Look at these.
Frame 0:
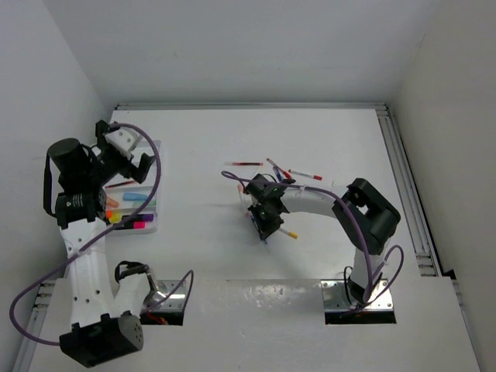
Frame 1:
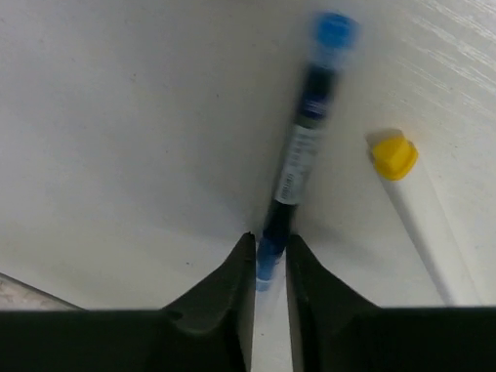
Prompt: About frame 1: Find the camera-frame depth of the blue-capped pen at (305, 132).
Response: I'd say 112 mm.

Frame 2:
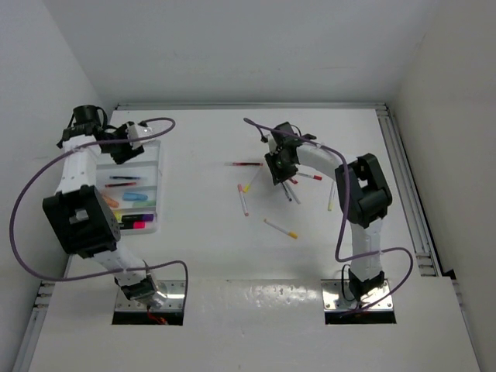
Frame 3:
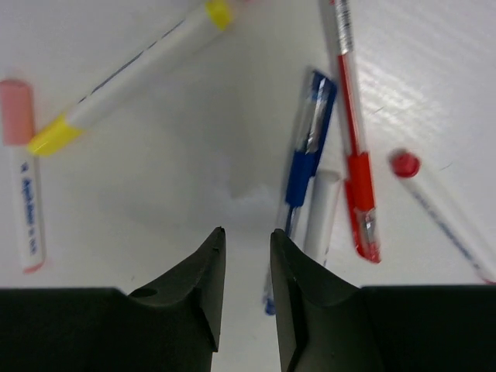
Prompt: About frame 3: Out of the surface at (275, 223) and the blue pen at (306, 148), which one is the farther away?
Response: I think the surface at (275, 223).

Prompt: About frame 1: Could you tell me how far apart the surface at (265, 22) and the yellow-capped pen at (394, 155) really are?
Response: Roughly 49 mm.

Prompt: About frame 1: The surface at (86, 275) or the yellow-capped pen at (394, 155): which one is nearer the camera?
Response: The yellow-capped pen at (394, 155), it seems.

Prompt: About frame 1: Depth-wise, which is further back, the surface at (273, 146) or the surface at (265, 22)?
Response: The more distant is the surface at (273, 146).

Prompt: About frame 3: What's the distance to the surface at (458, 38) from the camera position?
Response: Looks like 123 mm.

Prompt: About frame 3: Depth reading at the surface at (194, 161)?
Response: I'd estimate 159 mm.

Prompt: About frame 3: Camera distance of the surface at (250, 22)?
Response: 127 mm, roughly.

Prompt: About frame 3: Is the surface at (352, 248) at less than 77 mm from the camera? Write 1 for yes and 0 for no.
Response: 0

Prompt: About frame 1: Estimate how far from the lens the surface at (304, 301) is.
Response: About 82 mm from the camera.

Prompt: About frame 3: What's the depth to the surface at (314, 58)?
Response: Roughly 131 mm from the viewpoint.

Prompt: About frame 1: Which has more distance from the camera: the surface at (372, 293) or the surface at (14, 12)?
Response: The surface at (372, 293), I'd say.

